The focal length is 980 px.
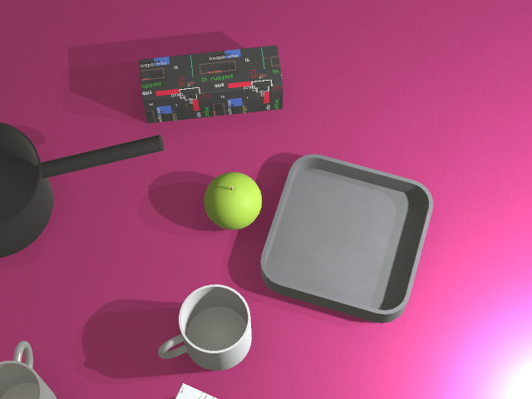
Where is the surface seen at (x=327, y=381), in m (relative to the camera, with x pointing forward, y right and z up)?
(1.292, 0.080, -0.240)

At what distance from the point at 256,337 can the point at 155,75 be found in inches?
15.79

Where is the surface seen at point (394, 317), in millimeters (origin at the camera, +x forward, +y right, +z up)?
(1317, 172, -159)

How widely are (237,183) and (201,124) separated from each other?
16.0 centimetres

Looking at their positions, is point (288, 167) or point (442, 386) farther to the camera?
point (288, 167)

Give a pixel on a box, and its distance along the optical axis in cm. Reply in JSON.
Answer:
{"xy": [211, 84], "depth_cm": 140.0}

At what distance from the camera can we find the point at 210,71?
4.625ft

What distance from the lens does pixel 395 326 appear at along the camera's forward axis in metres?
1.32

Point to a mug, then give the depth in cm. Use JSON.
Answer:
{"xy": [22, 377], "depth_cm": 126.7}

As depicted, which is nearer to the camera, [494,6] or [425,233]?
[425,233]

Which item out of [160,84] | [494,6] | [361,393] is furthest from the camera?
[494,6]

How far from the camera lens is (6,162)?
1425mm

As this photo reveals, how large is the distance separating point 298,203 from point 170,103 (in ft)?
0.76

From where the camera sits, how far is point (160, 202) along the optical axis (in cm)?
140.1

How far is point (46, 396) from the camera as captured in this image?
121.0 cm

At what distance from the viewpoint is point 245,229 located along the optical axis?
138.3 centimetres

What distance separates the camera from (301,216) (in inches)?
54.63

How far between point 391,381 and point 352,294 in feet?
0.42

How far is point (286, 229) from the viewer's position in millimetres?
1380
